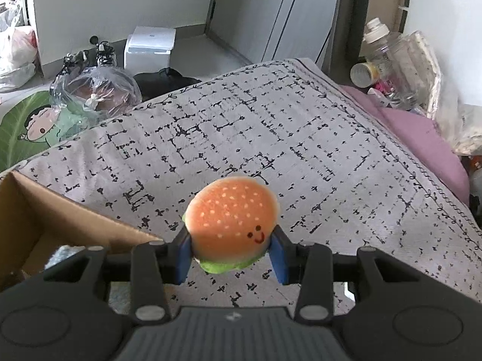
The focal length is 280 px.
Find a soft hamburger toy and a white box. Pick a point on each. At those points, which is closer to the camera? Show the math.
Soft hamburger toy: at (231, 223), depth ≈ 12.9 cm
White box: at (149, 47), depth ≈ 103.5 cm
Depths: 12.9 < 103.5
Answer: soft hamburger toy
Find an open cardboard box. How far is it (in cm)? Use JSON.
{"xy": [29, 214], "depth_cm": 20.9}
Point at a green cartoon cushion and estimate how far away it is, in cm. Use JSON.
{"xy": [29, 132], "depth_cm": 81.0}
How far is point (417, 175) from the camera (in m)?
0.388
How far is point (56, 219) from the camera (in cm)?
20.2
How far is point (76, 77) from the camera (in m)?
0.878
